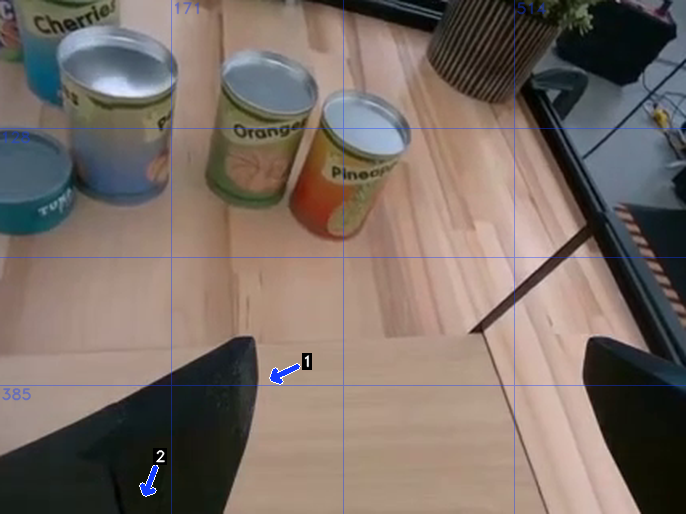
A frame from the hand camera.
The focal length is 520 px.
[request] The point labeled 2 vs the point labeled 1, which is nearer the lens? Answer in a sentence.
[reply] The point labeled 2 is in front.
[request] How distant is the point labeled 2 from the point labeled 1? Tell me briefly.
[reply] ~23.9 centimetres
